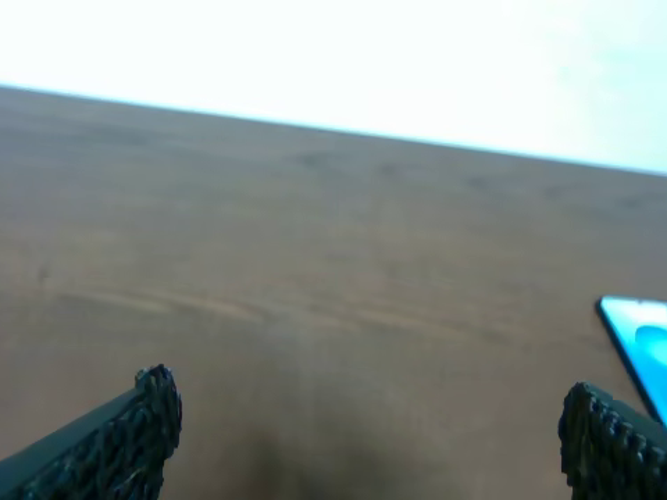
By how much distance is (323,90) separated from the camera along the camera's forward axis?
0.573 meters

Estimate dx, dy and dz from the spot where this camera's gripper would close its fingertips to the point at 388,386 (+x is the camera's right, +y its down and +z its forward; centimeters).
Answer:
(2.8, 5.4, 19.2)

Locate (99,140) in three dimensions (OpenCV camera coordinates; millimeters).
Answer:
(-253, -119, 511)

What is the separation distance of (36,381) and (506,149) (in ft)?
1.853

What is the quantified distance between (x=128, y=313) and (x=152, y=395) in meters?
0.250

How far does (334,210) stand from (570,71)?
14.05 inches

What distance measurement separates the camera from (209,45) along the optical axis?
553mm

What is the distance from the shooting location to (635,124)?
1.856 ft

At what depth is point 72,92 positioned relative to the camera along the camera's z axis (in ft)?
1.973

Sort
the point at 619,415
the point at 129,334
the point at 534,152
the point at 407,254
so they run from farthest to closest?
the point at 534,152, the point at 407,254, the point at 129,334, the point at 619,415

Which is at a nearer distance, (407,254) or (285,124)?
(407,254)

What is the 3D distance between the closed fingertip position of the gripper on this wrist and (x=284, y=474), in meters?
0.170

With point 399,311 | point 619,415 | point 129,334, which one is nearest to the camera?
point 619,415

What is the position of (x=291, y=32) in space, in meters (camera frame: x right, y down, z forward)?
(-0.049, -0.256, 0.536)

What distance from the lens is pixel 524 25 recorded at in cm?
50.9

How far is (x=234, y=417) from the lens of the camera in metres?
0.263

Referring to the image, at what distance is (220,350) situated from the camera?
0.299m

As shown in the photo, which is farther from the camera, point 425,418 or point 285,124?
point 285,124

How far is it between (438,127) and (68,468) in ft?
1.920

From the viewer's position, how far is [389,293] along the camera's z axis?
0.357m

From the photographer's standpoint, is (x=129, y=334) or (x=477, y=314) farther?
(x=477, y=314)

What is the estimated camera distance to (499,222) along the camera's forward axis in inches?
18.05

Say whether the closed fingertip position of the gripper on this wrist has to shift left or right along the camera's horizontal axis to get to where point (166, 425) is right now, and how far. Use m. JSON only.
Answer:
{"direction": "left", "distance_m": 0.042}

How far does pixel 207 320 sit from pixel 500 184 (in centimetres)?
37.9

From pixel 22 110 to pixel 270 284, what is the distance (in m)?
0.417

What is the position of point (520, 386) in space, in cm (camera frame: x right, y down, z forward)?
(12.7, 9.3, 29.5)

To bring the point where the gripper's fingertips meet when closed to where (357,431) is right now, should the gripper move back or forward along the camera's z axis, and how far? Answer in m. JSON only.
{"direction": "forward", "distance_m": 0.166}
